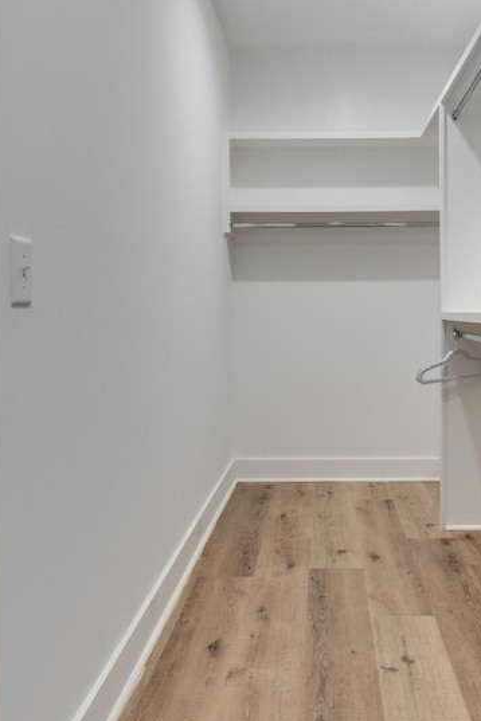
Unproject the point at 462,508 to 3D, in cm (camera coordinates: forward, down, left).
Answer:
(296, 68, -104)

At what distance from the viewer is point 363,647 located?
1965 mm

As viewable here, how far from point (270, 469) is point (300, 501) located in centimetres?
46

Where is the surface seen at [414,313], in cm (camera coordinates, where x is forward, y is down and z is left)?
(373, -28, -103)

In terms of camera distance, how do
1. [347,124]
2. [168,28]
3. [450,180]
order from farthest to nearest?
[347,124]
[450,180]
[168,28]

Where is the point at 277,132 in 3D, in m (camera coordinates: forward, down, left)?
(3.55, -1.29, -0.21)

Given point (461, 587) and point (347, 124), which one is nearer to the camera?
point (461, 587)

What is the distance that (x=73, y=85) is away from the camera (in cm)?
143

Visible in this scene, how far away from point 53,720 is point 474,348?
7.64 ft

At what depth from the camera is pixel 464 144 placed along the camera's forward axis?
112 inches

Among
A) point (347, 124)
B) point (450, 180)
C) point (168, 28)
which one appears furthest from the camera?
point (347, 124)

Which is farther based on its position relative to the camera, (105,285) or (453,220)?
(453,220)

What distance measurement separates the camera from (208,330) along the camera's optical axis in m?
3.06

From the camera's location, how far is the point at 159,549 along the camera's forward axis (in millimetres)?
2191

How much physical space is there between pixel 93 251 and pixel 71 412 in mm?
388

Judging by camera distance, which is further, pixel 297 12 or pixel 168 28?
pixel 297 12

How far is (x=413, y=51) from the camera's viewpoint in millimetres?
3586

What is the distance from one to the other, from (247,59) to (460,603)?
10.2ft

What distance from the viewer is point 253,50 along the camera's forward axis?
3702mm

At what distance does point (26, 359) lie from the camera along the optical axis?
124 cm

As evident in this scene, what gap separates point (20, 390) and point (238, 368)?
2692 millimetres

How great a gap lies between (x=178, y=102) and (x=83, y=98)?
38.6 inches

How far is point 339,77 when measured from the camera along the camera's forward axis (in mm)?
3646
